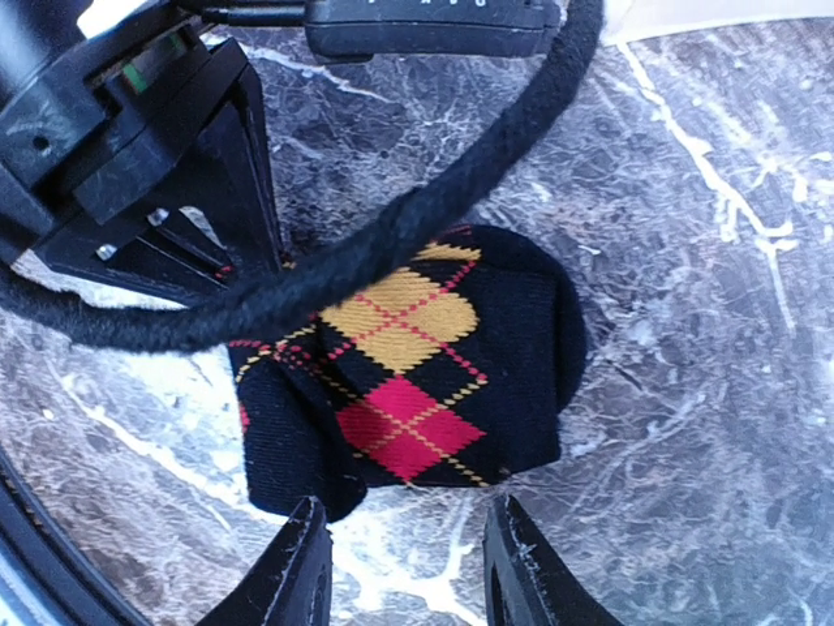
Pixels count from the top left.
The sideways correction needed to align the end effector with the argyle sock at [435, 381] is 1.0 cm to the right.
